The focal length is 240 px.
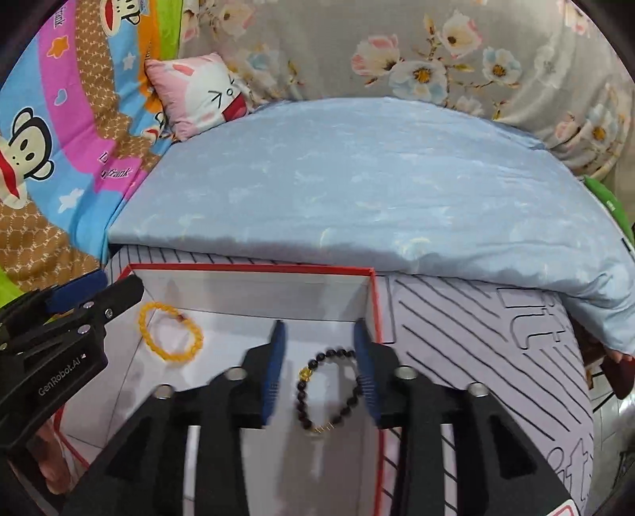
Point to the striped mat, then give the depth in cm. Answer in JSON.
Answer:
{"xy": [476, 349], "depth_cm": 17.3}

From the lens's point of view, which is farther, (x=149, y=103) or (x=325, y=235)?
(x=149, y=103)

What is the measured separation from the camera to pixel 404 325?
199mm

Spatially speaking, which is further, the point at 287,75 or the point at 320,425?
the point at 287,75

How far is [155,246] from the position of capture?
0.29 m

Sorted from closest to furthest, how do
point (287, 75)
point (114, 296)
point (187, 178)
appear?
point (114, 296)
point (187, 178)
point (287, 75)

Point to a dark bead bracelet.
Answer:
(329, 391)

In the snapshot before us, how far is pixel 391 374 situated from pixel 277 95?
103.4 cm

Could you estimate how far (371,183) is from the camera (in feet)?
1.03

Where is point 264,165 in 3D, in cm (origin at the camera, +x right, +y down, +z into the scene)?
(-9.0, -16.8, 37.7)

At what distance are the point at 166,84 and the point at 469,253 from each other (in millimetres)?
893

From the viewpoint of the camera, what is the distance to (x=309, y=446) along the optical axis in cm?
13.5

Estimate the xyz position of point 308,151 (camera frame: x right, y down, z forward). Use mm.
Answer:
(-18, -211, 414)

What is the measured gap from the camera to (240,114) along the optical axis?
774mm

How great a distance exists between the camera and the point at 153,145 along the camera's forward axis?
47.4 centimetres

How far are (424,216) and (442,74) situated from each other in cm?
78.2

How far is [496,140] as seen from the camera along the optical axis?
0.56m

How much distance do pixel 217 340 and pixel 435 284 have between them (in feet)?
0.70

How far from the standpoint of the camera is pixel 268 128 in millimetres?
568
